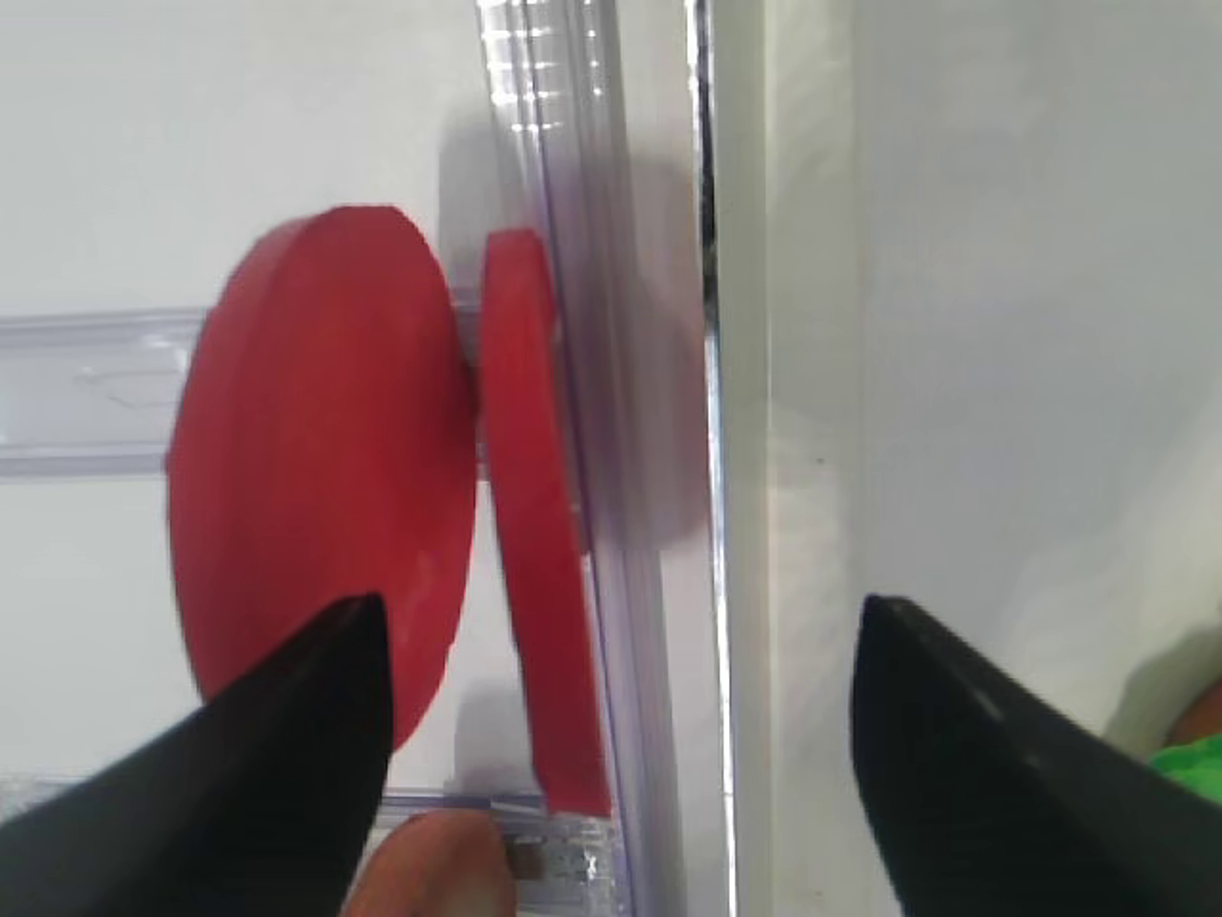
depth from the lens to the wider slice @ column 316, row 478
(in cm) 11.2 centimetres
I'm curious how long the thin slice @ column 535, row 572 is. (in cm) 7.7 centimetres
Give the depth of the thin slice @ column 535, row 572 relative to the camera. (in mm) 105 millimetres
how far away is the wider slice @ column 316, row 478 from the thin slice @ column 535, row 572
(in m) 0.029 metres
